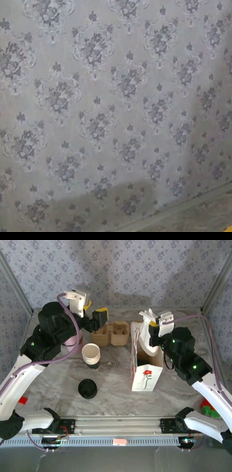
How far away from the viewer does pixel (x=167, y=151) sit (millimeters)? Pixel (x=167, y=151) is at a depth of 740 millimeters.
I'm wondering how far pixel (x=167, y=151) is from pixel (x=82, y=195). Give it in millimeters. Taking depth into account, pixel (x=82, y=195) and pixel (x=167, y=151) are 184 millimeters apart.
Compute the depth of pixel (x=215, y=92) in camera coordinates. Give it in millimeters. The camera's distance to pixel (x=215, y=92) comes out to 731 millimeters.
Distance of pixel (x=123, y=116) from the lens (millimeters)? In this image, the depth of pixel (x=123, y=116) is roughly 656 millimeters.
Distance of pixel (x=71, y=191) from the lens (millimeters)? The picture puts pixel (x=71, y=191) at a depth of 672 millimeters.
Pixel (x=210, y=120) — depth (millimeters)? The depth of pixel (x=210, y=120) is 761 millimeters.
